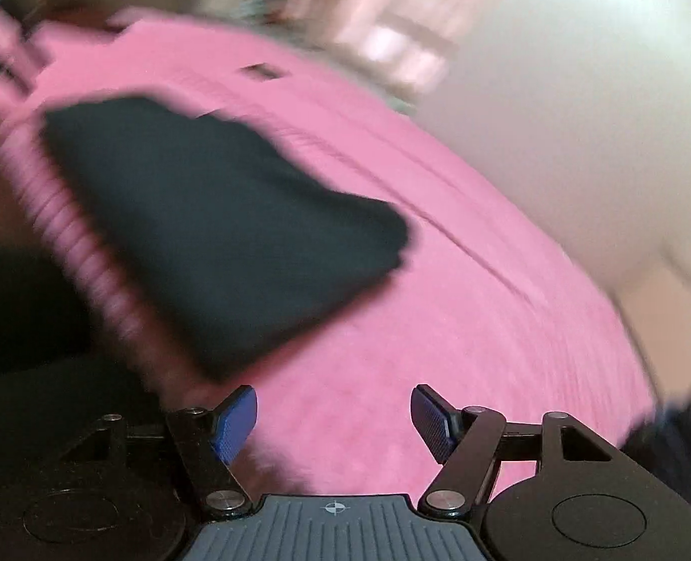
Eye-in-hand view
[request] Depth of the spot at pixel (107, 43) from the viewer?
[reply] 55.2 cm
[request] What's the z-distance of the spot at pixel (509, 185) from the camera?
[reply] 125.3 cm
[request] Does the camera see the spot at pixel (499, 88) from a shorter distance than the spot at pixel (424, 118)? (Y/N)
[reply] Y
